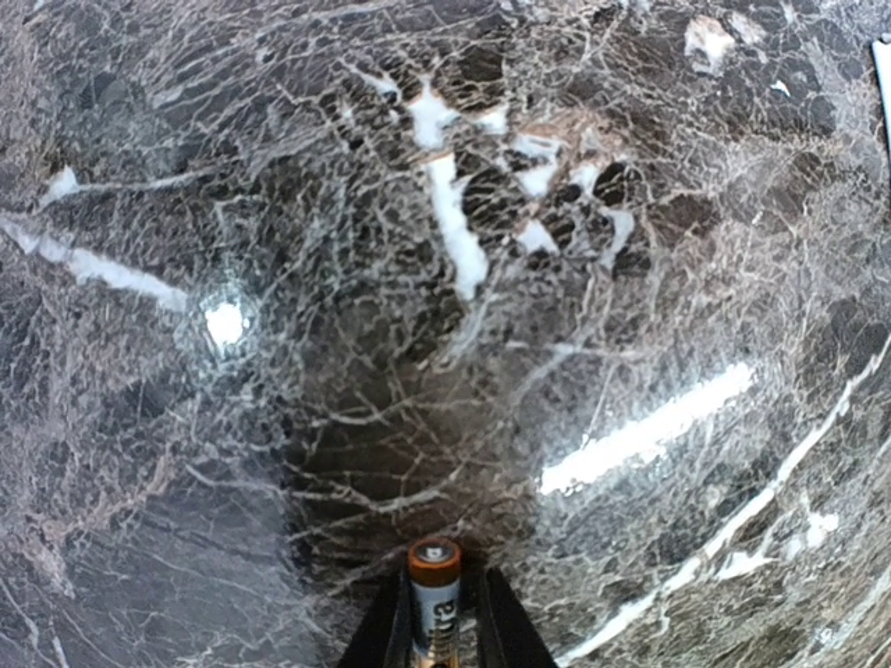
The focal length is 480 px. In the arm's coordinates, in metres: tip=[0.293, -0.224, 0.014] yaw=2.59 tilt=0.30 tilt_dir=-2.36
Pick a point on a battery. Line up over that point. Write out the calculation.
Battery: at (435, 557)
Spot straight below the gripper: (445, 588)
Offset right in the picture ≈ -0.002 m
Offset up in the picture ≈ 0.011 m
Picture right, in the arm's axes = (cos(yaw), sin(yaw)) = (cos(2.59), sin(2.59)) = (-0.852, 0.524)
Picture up, in the arm's axes = (-sin(yaw), cos(yaw)) = (-0.524, -0.852)
Move = offset right × picture right + offset up × picture up = -0.002 × (-0.852, 0.524) + 0.011 × (-0.524, -0.852) = (-0.004, -0.010) m
Goal = tip + move = (0.293, -0.224) + (-0.004, -0.010) = (0.289, -0.234) m
Distance to move = √((-0.004)² + (-0.010)²) = 0.011 m
Lined up before the move (within 0.02 m)? 0.011 < 0.02, so yes
